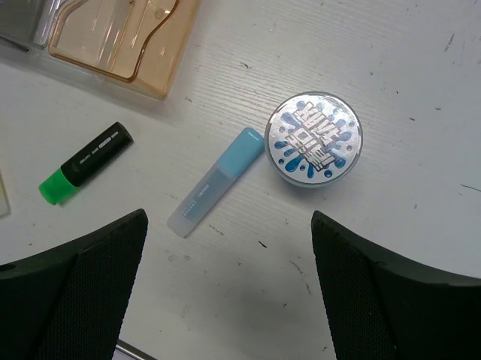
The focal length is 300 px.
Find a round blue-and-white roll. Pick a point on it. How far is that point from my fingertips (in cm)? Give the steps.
Where the fingertips would meet: pixel (228, 217), depth ≈ 14.9 cm
Round blue-and-white roll: pixel (316, 140), depth ≈ 19.2 cm
Ahead = object depth − fingertip depth = 19.2 − 14.9 = 4.3 cm
Right of the fingertips ≈ 5.6 cm
Down from the fingertips ≈ -4.5 cm
Total distance = √(ahead² + right² + down²) = √(4.3² + 5.6² + (-4.5)²) = 8.4 cm
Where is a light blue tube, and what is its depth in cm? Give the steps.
Location: (216, 182)
Edge pixels: (173, 231), (258, 133)
Size in pixels = √((258 − 173)² + (231 − 133)²) = 130 px
Physical size ≈ 11.9 cm
Distance from the camera = focal length × physical size / size in pixels = 300 × 11.9 / 130 = 27.5 cm
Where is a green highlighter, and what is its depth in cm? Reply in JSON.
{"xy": [86, 163], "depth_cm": 28.2}
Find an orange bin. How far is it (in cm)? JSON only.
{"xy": [124, 37], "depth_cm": 28.9}
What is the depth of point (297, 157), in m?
0.19
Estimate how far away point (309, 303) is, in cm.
26.1
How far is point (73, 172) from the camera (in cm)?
28.2
